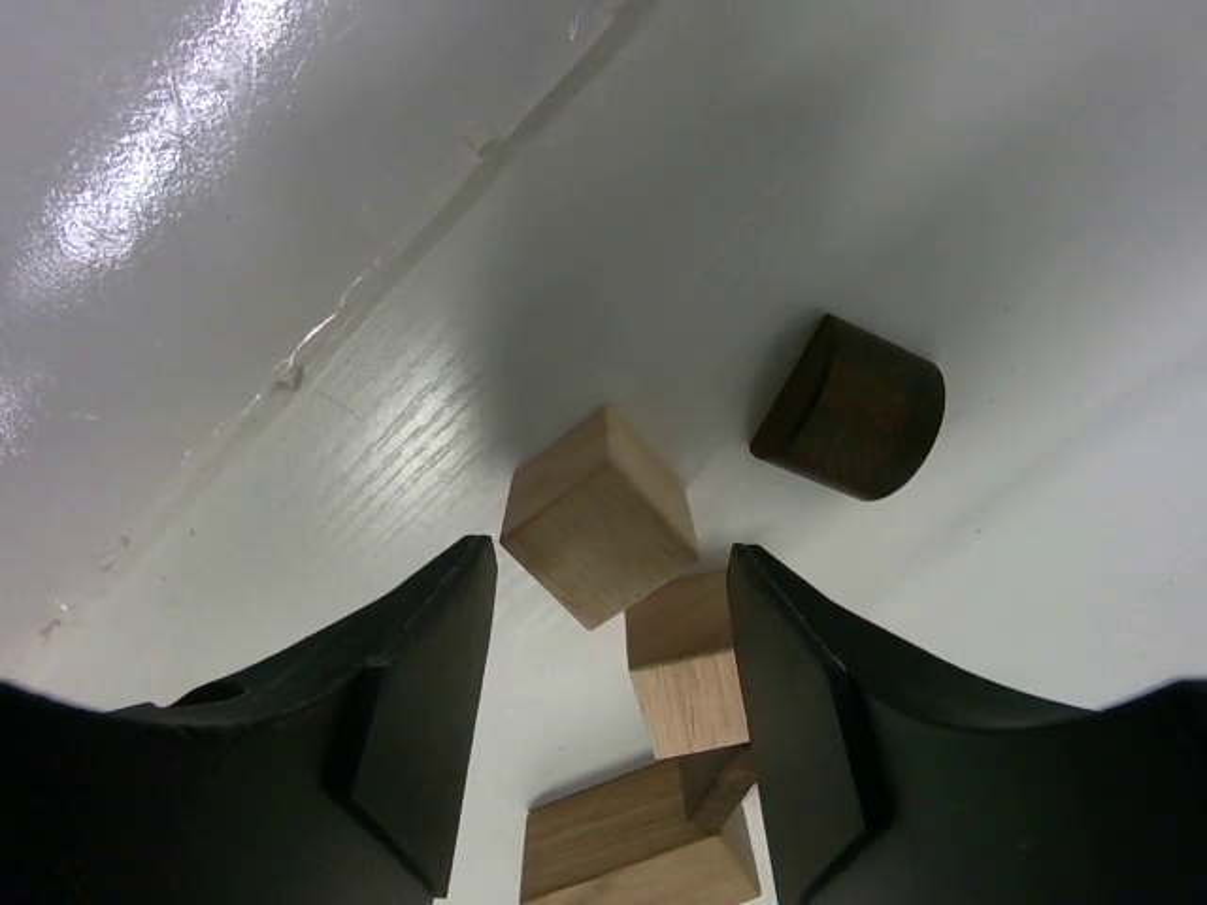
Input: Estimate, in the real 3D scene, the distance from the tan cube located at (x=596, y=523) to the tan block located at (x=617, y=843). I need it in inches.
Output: From the tan cube located at (x=596, y=523) to the tan block located at (x=617, y=843) it is 4.3 in.
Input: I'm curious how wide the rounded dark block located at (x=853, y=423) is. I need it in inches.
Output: The real width of the rounded dark block located at (x=853, y=423) is roughly 1.3 in.
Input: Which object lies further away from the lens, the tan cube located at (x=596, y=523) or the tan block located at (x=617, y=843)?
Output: When the tan cube located at (x=596, y=523) and the tan block located at (x=617, y=843) are compared by camera distance, the farther is the tan block.
